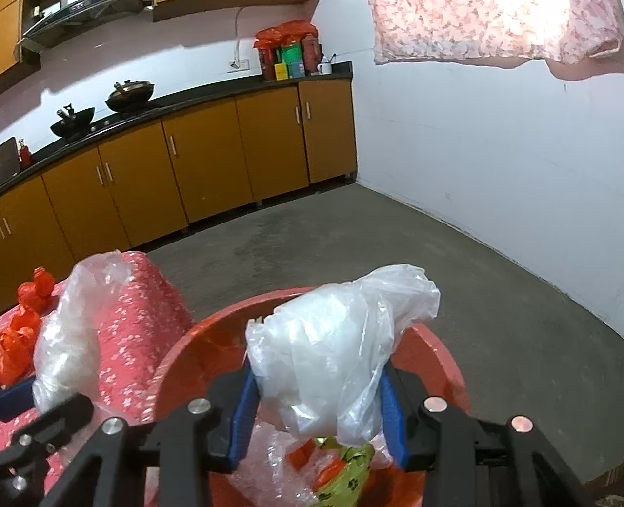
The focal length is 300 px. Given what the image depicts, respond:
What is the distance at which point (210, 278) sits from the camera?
1285 millimetres

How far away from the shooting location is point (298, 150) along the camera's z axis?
69.27 inches

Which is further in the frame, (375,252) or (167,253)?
(167,253)

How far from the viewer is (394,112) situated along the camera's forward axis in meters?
1.477

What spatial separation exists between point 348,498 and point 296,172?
178.3cm

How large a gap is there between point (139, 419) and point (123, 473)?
0.689 ft

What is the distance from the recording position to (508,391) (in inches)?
24.69

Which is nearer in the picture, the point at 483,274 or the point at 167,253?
the point at 483,274

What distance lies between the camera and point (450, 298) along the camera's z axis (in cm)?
98.5

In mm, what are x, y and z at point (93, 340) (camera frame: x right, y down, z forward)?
(-127, 47, 134)

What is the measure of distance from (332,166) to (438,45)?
3.475 ft

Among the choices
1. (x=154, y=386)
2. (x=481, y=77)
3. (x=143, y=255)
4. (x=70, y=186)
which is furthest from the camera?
(x=70, y=186)

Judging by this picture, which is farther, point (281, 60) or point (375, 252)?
point (281, 60)

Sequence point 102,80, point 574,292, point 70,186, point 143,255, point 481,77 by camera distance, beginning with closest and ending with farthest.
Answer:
point 143,255 → point 574,292 → point 481,77 → point 70,186 → point 102,80

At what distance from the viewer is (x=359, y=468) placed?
0.240 meters

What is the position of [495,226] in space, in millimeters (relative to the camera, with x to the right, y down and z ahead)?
(811, -135, 1149)

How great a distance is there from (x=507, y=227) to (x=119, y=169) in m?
1.897

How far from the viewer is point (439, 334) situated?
2.792 ft

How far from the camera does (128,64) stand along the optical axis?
143.9 centimetres

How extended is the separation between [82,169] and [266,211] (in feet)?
3.746

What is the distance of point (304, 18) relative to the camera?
1769mm

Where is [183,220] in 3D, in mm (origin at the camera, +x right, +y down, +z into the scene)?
(-742, -198, 1621)

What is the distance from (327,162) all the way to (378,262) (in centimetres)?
92.7
